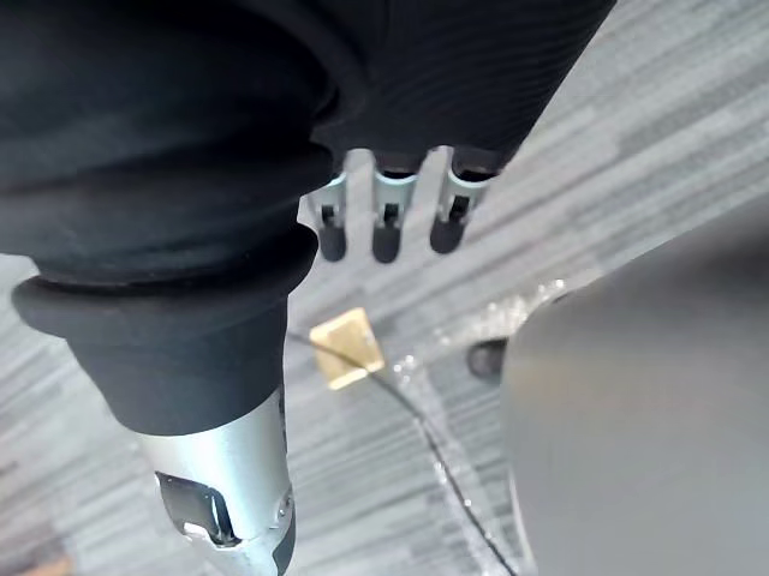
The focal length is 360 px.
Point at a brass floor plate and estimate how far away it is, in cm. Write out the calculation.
Position in the image: (349, 335)
Opposite edges: (333, 319), (360, 378)
Apparent size = sqrt((360 - 333)^2 + (378 - 319)^2) = 65 px
Actual size ≈ 12.4 cm
Depth = focal length * actual size / apparent size = 360 * 12.4 / 65 = 68.7 cm
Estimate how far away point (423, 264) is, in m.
0.666
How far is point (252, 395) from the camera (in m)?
0.073
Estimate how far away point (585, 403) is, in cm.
12.5
